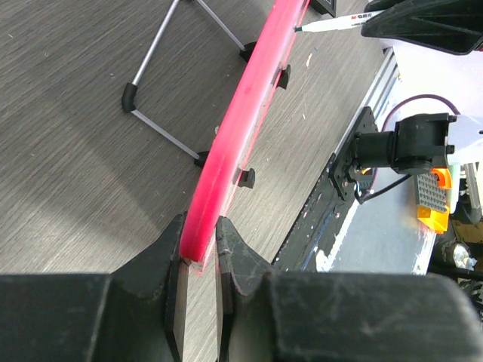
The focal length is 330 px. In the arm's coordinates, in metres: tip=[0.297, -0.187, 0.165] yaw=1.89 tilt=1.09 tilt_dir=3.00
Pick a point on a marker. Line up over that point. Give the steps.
Marker: pixel (348, 22)
Where the gripper would land: (80, 211)
Gap right in the image ≈ 0.163 m
Gap up in the image ≈ 0.156 m
Image right, in the arm's axes = (cos(yaw), sin(yaw)) = (cos(1.89), sin(1.89)) = (-0.314, 0.949)
Image up, in the arm's axes = (-sin(yaw), cos(yaw)) = (-0.949, -0.314)
Move = gap right * image right + gap up * image up = 0.163 * (-0.314, 0.949) + 0.156 * (-0.949, -0.314) = (-0.199, 0.106) m
Target = tip + move = (0.297, -0.187) + (-0.199, 0.106) = (0.098, -0.081) m
Distance to move = sqrt((-0.199)^2 + 0.106^2) = 0.225 m
Lined up before the move (within 0.02 m)? 0.225 >= 0.02, so no
